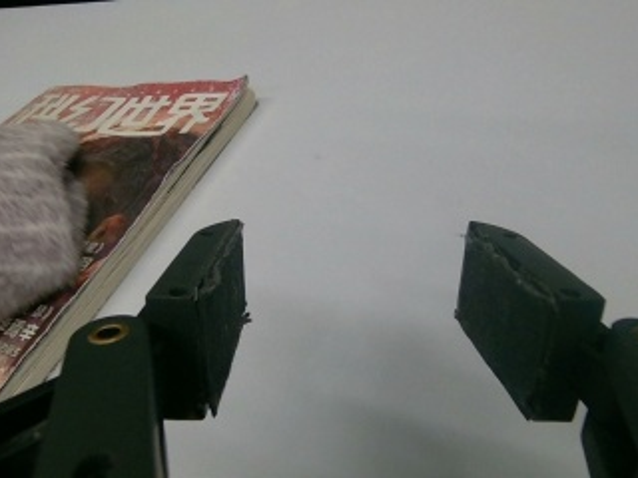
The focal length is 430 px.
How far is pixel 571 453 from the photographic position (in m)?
0.118

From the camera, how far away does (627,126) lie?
0.204 m

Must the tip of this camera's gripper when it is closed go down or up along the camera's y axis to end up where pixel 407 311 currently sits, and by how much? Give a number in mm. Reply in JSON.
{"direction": "down", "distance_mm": 20}

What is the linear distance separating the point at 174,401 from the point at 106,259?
0.410ft

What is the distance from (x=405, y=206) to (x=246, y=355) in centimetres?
9.3

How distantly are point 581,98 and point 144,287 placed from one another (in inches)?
9.22

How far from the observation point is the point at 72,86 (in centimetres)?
32.4

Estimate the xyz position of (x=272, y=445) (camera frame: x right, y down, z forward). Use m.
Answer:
(-0.014, 0.063, 0.133)

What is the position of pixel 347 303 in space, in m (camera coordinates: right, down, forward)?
(0.011, 0.024, 0.163)

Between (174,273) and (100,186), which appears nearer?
(174,273)

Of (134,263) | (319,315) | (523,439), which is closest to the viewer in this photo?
(523,439)

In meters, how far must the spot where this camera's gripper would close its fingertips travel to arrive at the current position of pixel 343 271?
0.061

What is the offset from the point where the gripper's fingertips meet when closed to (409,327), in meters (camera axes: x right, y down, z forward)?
(0.023, 0.025, 0.040)

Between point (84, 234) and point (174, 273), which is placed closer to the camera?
point (174, 273)

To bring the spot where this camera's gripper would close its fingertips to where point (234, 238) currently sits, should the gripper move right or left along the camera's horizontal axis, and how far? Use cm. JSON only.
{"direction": "left", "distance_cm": 2.7}

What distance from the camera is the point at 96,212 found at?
0.679 ft

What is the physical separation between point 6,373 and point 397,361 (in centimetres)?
13.7

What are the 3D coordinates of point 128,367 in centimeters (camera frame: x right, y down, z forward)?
(-2.7, 1.8, 6.0)

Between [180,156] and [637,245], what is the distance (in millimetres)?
202

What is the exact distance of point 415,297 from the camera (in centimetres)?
16.0

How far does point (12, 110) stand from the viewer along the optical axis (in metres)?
0.328

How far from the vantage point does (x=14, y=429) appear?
0.211 feet

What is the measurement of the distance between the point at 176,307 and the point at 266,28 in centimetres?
33.9

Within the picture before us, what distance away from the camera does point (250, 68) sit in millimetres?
308

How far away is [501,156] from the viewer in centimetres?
20.4

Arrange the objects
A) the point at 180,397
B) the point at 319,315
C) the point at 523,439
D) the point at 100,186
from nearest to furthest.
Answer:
the point at 180,397, the point at 523,439, the point at 319,315, the point at 100,186

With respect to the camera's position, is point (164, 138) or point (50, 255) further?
point (164, 138)
